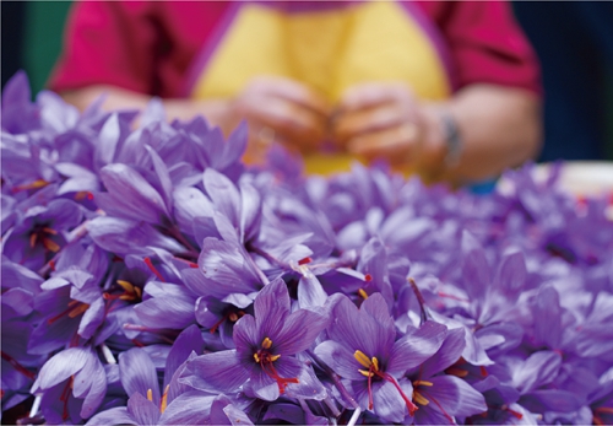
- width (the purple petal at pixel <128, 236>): 1.5 centimetres
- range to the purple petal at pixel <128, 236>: 40.3 centimetres
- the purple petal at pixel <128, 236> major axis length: 4.2 centimetres
